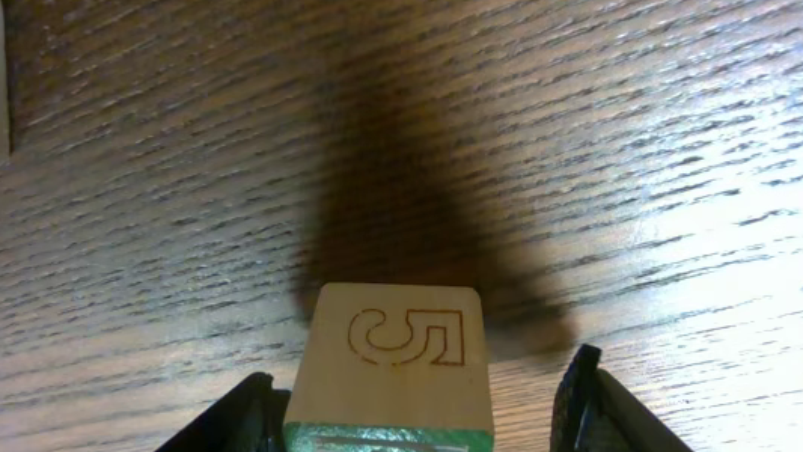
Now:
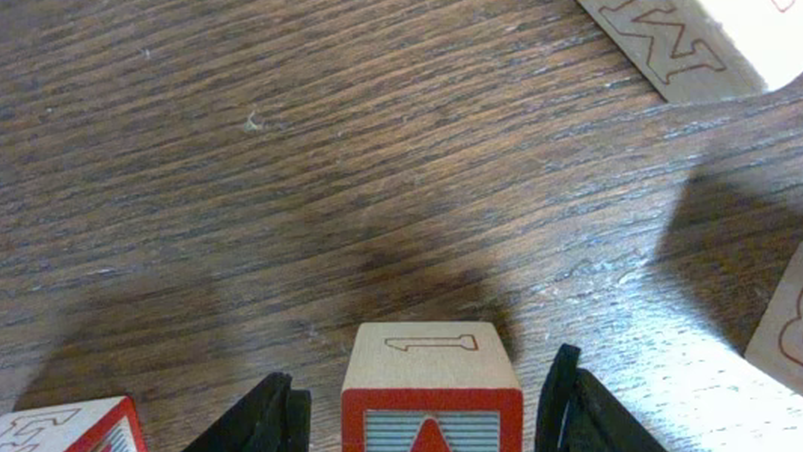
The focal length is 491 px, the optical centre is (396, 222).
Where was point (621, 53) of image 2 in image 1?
out of view
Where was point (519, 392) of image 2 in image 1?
on the gripper
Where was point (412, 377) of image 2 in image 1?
moved
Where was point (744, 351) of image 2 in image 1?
out of view
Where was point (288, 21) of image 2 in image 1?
out of view
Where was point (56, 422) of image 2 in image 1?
out of view
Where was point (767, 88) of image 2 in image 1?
out of view
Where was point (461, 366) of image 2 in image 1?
moved
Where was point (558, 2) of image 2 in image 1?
out of view
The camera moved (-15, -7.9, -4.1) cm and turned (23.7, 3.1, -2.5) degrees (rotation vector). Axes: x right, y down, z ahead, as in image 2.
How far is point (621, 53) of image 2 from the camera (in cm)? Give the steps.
Match in image 1: out of view, so can't triangulate
Depth by eye ≈ 10.2 cm
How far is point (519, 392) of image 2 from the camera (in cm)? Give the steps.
Match in image 1: it moves with the camera, so can't triangulate
Depth by eye ≈ 8.1 cm
